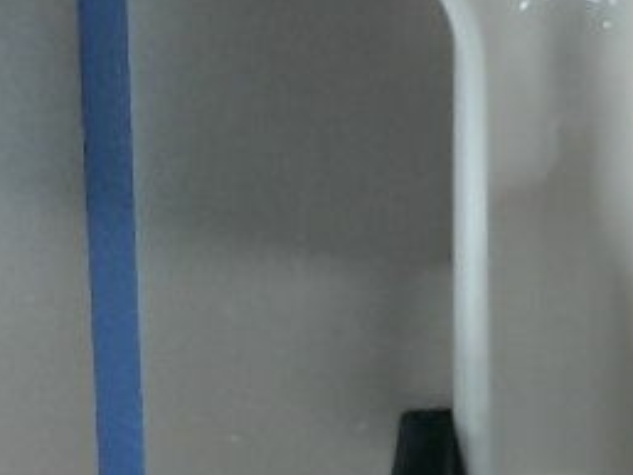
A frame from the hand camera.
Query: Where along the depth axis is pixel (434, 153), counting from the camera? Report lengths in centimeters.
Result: 22.6 cm
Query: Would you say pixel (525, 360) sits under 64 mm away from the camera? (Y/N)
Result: N
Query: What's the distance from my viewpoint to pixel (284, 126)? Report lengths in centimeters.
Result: 23.0 cm
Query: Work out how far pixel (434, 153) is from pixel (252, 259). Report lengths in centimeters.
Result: 4.3 cm
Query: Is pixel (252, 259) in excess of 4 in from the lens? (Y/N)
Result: Y
